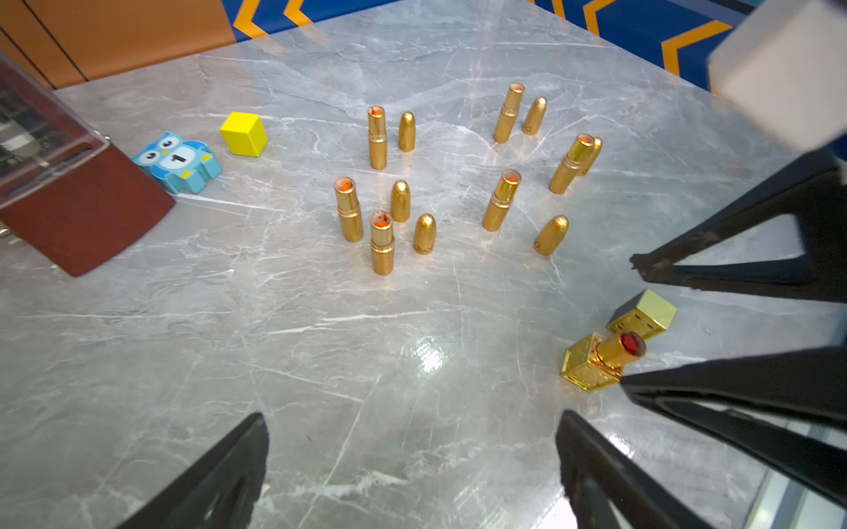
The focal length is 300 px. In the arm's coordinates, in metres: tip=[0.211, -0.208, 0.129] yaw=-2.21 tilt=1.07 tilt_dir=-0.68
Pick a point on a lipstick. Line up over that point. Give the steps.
Lipstick: at (591, 366)
Spot straight below the gripper: (400, 450)
Gap right in the picture ≈ 0.123 m
Gap up in the picture ≈ 0.043 m
Picture right, in the arm's axes = (cos(yaw), sin(yaw)) = (cos(-2.21), sin(-2.21)) = (-0.597, -0.803)
Picture up, in the arm's axes = (-sin(yaw), cos(yaw)) = (0.803, -0.597)
Move = gap right · picture right + gap up · picture up = 0.123 · (-0.597, -0.803) + 0.043 · (0.803, -0.597) = (-0.039, -0.124) m
Goal = tip + move = (0.211, -0.208) + (-0.039, -0.124) = (0.172, -0.332) m
Distance to move = √((-0.039)² + (-0.124)²) = 0.130 m
Lined up before the move (within 0.02 m)? 0.130 ≥ 0.02, so no
